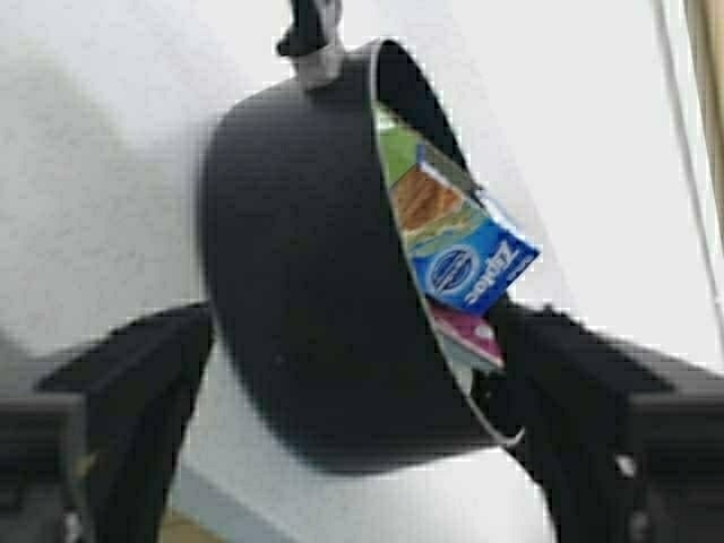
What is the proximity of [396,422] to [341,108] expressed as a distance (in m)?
0.144

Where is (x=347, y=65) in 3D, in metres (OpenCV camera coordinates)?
(-0.005, -0.108, 0.359)

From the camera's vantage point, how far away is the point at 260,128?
344 mm

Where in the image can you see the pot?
[307, 307]

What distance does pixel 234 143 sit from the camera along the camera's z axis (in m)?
0.344

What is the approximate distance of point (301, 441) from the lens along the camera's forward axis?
13.81 inches

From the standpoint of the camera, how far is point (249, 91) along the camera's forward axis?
0.397m

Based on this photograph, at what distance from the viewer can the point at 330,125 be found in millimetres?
329

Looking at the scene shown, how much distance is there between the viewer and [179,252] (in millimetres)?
299

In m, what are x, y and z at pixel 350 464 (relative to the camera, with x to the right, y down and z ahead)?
(-0.004, 0.084, 0.360)

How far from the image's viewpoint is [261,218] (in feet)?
1.060

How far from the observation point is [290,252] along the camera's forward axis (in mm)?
319
